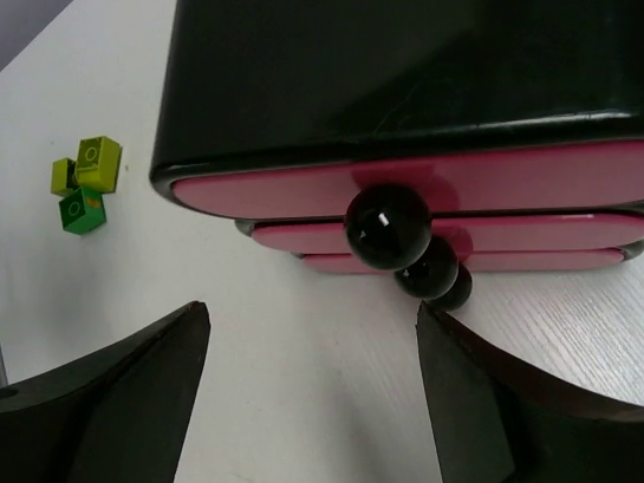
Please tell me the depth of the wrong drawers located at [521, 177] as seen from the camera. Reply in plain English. The camera sees the wrong drawers located at [521, 177] at a depth of 0.139 m.
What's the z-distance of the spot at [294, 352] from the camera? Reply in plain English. The depth of the spot at [294, 352] is 0.329 m.
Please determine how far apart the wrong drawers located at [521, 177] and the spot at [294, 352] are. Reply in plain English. The actual distance between the wrong drawers located at [521, 177] and the spot at [294, 352] is close to 0.229 m.
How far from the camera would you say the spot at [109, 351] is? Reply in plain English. Seen from the camera, the spot at [109, 351] lies at a depth of 0.101 m.
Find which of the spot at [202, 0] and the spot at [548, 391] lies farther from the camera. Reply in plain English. Looking at the spot at [202, 0] and the spot at [548, 391], the one further back is the spot at [202, 0].
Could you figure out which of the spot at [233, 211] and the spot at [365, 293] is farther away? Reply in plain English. Of the spot at [233, 211] and the spot at [365, 293], the one with the larger depth is the spot at [365, 293].
